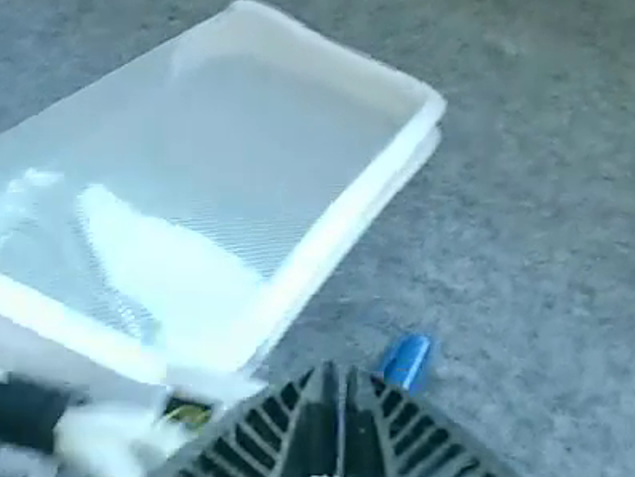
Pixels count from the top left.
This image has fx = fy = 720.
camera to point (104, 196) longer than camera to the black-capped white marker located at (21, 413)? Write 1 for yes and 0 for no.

1

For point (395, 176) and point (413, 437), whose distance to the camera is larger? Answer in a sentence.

In this photo, of point (395, 176) and point (413, 437), the more distant one is point (395, 176).

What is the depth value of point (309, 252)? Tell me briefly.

Point (309, 252) has a depth from the camera of 285 mm.

